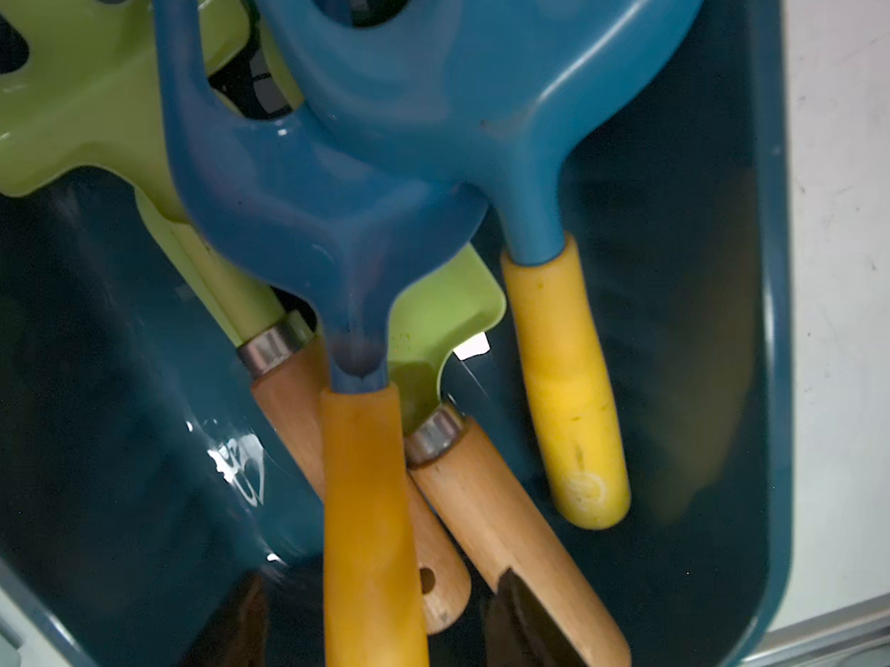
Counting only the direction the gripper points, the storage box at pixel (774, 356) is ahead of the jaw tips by 0.8in.
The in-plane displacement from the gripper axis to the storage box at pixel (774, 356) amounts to 3.1in right and 1.6in up.
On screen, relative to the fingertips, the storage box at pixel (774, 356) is higher.
